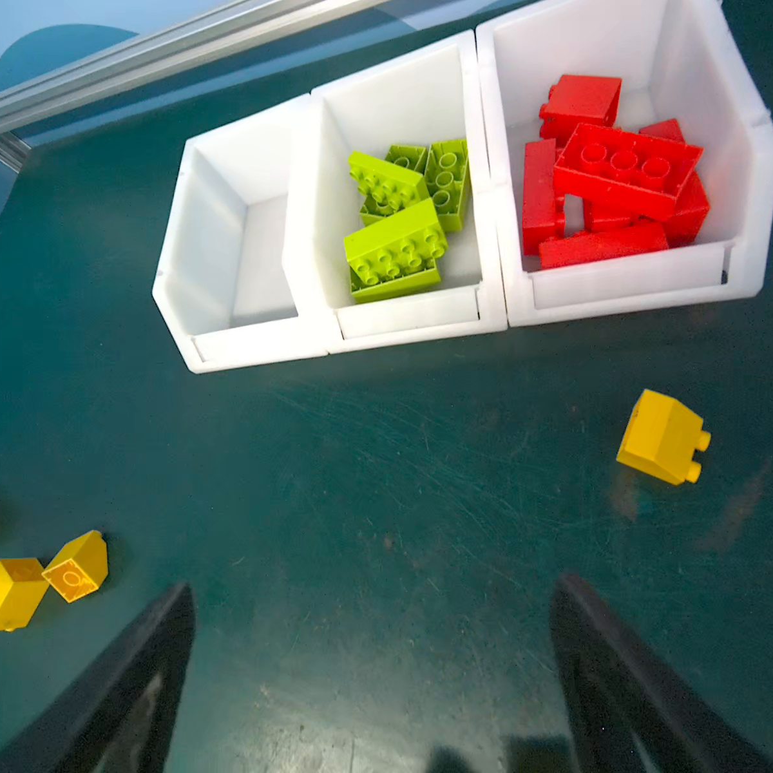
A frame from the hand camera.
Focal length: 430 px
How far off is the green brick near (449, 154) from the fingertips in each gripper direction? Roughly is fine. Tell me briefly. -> 7 cm to the right, 8 cm up and 30 cm forward.
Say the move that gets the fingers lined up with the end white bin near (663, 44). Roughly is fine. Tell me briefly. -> Roughly 19 cm to the right and 14 cm up.
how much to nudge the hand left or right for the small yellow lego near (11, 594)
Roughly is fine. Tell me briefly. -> Roughly 28 cm to the left for the small yellow lego near (11, 594).
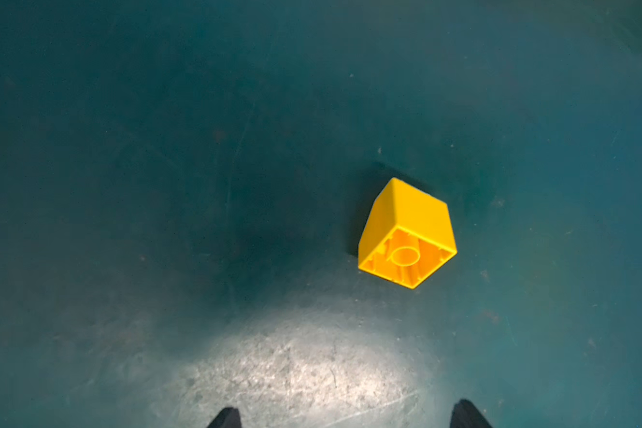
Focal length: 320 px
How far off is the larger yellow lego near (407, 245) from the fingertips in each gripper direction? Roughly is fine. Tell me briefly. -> 3 cm to the right, 1 cm up and 6 cm forward.
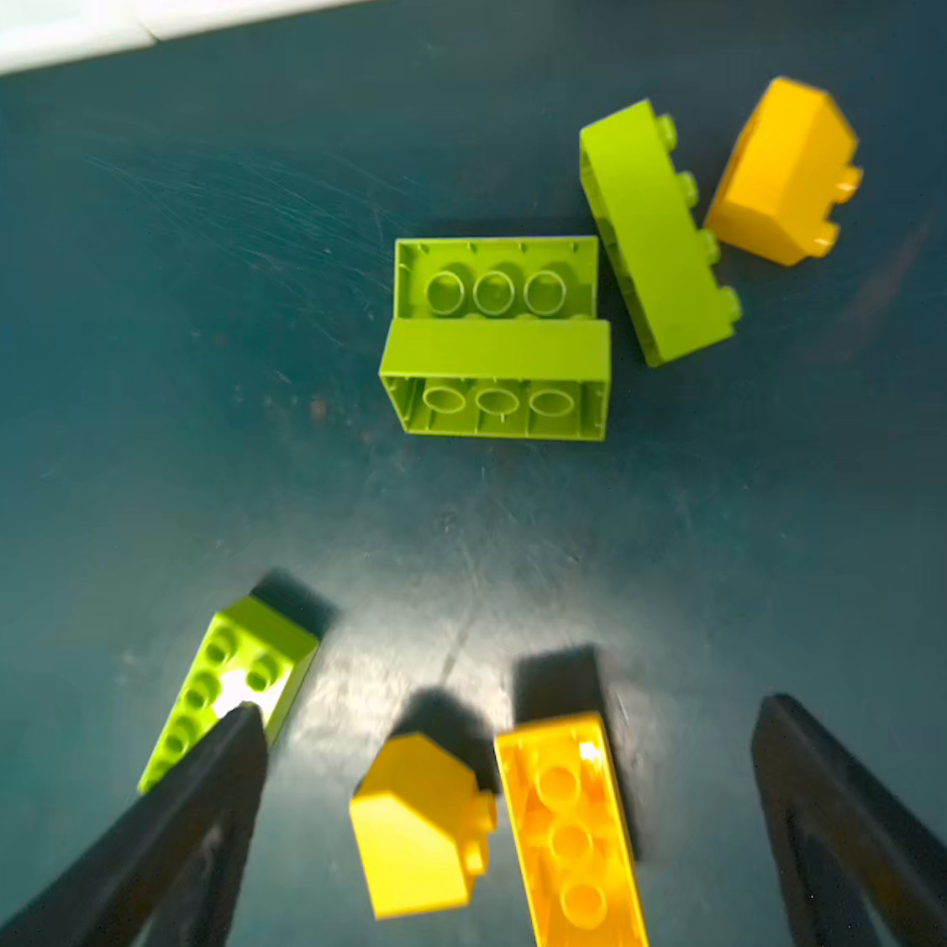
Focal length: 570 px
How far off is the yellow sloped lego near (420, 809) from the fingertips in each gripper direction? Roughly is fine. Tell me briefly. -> 2 cm to the left, 8 cm down and 4 cm forward.
